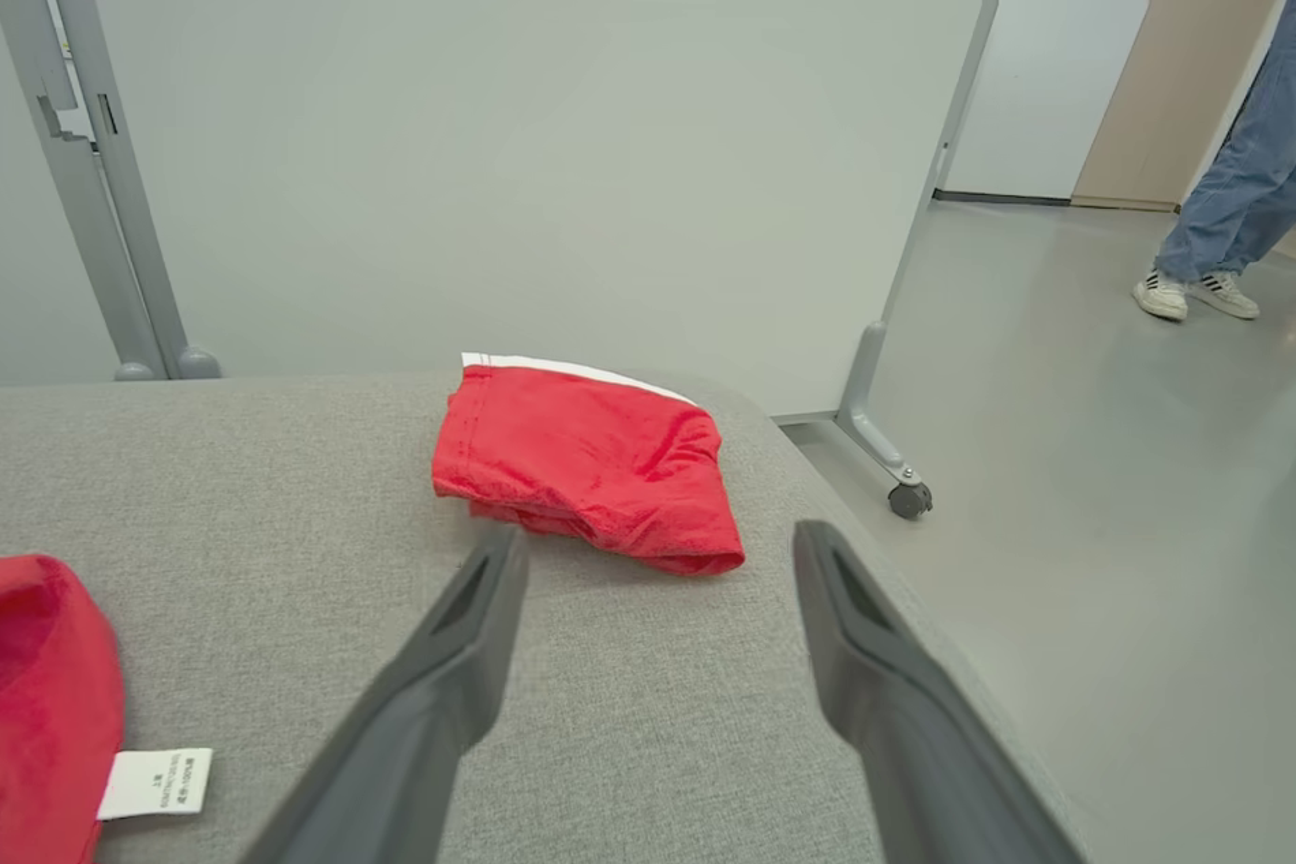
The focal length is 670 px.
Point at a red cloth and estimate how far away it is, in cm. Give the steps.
Pixel: (577, 452)
Edges: (446, 415), (726, 498)
Size in the image = √((726 − 446)² + (498 − 415)²) = 292 px
True size ≈ 15.3 cm
Distance = focal length × true size / size in the image = 670 × 15.3 / 292 = 35.1 cm
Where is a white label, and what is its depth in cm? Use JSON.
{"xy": [160, 775], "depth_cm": 22.4}
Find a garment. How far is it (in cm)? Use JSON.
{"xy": [1287, 107], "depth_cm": 186.3}
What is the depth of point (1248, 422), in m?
1.577
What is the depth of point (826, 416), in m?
1.106
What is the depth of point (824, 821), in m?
0.251
